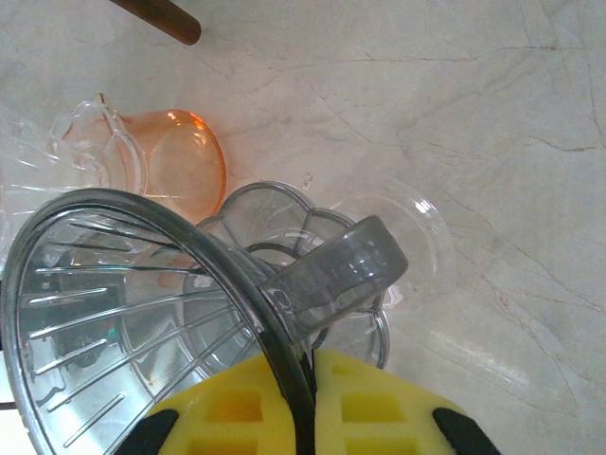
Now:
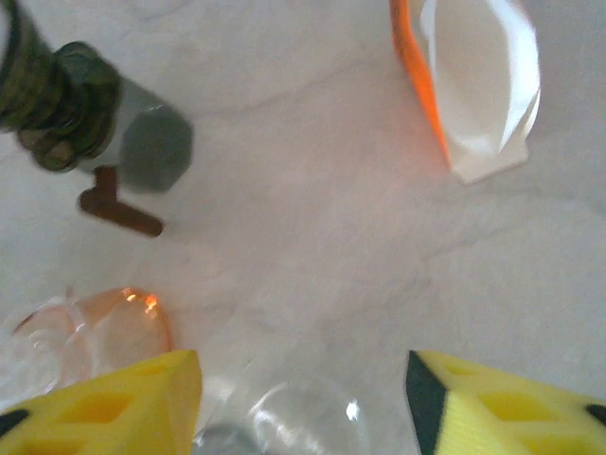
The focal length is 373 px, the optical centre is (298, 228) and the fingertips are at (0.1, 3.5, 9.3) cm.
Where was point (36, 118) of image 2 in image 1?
out of view
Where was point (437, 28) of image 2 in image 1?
out of view
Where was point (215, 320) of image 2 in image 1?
[269, 138]
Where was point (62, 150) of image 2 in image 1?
out of view
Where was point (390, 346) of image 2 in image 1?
[487, 143]
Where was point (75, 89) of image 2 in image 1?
out of view
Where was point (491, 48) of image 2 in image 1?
out of view
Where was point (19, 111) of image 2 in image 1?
out of view
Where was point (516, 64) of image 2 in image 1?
out of view
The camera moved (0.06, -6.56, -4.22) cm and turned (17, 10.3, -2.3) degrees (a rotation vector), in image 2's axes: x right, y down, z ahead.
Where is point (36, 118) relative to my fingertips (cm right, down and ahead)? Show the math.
Match in image 1: out of view, so can't triangulate
Depth by eye ≈ 23.1 cm
Right of the camera ≈ -16.4 cm
Down from the camera ≈ -6.9 cm
Offset = (right, down, depth) − fingertips = (-16.4, -6.9, 23.1) − (0.1, 3.5, 9.3) = (-16.5, -10.4, 13.8) cm
Between the fingers? no
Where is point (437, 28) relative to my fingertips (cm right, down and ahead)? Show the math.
Match in image 1: out of view, so can't triangulate
Depth by eye ≈ 20.4 cm
Right of the camera ≈ 7.7 cm
Down from the camera ≈ -11.1 cm
Offset = (right, down, depth) − fingertips = (7.7, -11.1, 20.4) − (0.1, 3.5, 9.3) = (7.6, -14.6, 11.1) cm
Between the fingers? no
